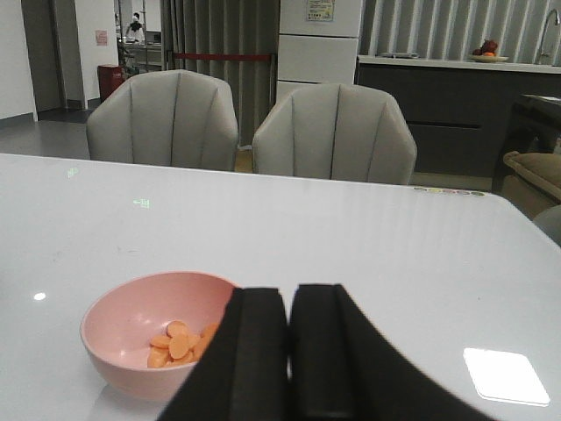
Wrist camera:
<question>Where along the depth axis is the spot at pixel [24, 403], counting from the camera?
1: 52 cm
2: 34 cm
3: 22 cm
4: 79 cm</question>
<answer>2</answer>
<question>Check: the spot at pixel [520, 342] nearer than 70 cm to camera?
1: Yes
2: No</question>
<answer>1</answer>
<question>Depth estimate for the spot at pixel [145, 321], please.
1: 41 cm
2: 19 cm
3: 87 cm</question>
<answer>1</answer>
